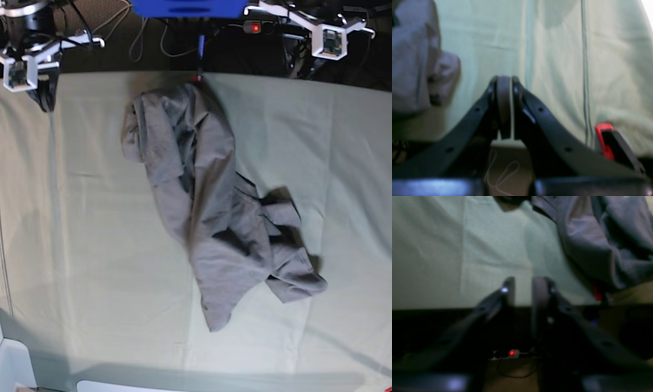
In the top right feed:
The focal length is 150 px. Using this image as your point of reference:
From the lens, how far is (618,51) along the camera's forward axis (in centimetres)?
34.7

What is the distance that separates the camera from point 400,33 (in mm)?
204

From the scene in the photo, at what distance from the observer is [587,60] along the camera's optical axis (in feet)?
1.048

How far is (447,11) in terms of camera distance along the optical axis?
285 mm

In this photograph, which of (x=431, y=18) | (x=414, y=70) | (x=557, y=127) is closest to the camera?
(x=557, y=127)

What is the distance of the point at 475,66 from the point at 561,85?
0.531ft

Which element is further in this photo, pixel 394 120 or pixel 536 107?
pixel 394 120

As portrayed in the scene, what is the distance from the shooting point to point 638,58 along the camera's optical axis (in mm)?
348

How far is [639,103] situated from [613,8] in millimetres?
247

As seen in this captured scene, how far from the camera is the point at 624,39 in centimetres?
36.2

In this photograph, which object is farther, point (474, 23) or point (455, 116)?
point (474, 23)

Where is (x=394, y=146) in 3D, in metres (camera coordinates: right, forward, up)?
(-0.198, 0.213, -0.076)

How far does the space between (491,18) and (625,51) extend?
0.301m

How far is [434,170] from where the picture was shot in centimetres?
4.6

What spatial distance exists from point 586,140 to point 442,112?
9.64 inches

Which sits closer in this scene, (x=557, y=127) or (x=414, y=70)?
(x=557, y=127)

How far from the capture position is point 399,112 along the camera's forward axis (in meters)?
0.182

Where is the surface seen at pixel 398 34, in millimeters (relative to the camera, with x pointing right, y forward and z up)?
(-183, 203, 94)

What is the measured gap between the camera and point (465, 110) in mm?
235

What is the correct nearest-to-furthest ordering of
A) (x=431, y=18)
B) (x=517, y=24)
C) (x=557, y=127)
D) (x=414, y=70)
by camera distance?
(x=557, y=127), (x=414, y=70), (x=431, y=18), (x=517, y=24)

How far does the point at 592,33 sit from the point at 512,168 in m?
0.797

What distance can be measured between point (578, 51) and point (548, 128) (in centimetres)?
29.6

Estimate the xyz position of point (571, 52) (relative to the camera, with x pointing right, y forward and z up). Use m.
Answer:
(0.101, 0.319, 0.093)
